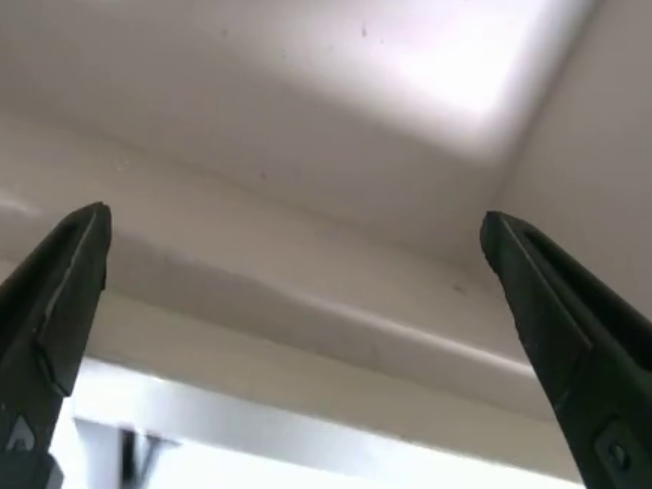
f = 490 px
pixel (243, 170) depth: 24.3 cm
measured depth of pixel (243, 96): 23.1 cm
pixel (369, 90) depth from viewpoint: 24.4 cm
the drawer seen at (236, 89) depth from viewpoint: 22.9 cm
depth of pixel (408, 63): 24.4 cm
